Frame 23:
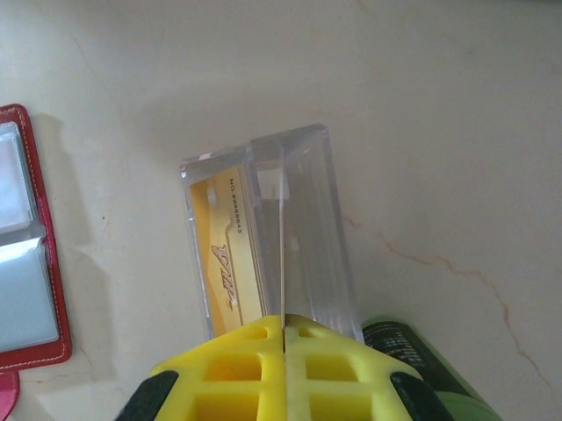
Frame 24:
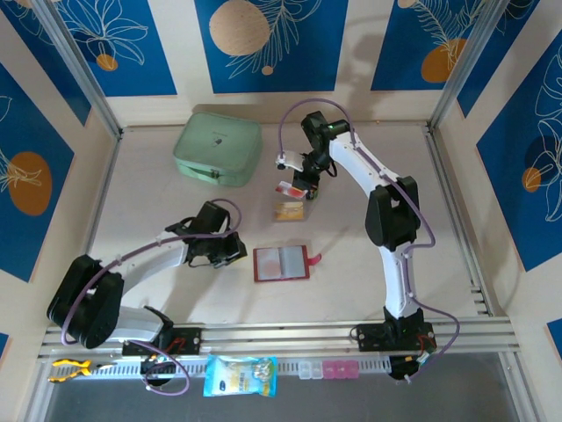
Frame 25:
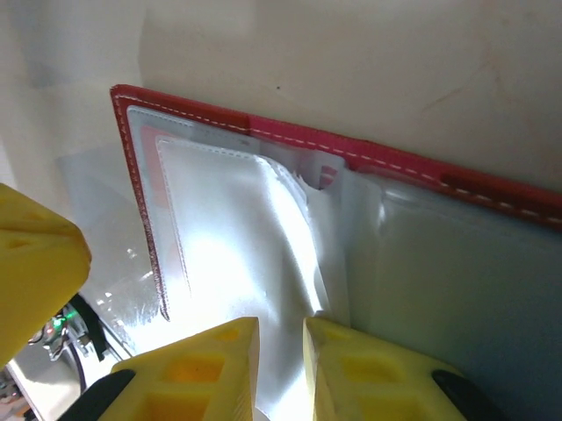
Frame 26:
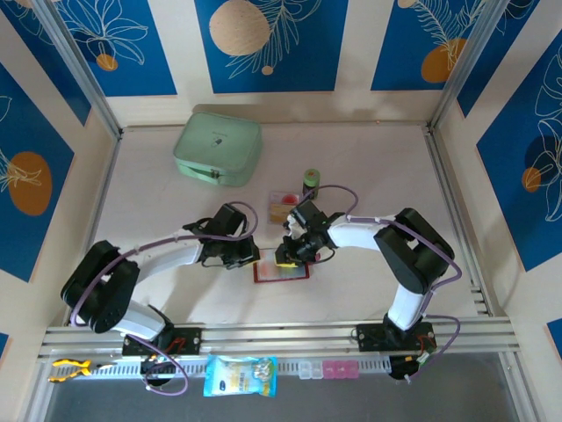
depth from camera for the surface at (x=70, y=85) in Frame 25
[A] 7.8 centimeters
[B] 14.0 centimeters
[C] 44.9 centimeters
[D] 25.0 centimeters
[B] 14.0 centimeters
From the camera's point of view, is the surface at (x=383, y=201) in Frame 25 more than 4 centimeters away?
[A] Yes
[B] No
[A] Yes
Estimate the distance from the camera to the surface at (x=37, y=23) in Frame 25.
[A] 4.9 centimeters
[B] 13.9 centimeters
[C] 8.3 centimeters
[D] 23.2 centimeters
[B] 13.9 centimeters
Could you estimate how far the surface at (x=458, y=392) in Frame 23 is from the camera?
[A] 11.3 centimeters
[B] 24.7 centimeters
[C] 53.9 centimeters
[A] 11.3 centimeters
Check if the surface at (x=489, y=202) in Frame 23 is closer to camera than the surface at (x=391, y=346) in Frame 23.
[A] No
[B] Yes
[A] No
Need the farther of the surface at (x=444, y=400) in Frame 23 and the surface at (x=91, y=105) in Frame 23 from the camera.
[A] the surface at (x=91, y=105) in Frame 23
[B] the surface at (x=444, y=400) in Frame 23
[A] the surface at (x=91, y=105) in Frame 23
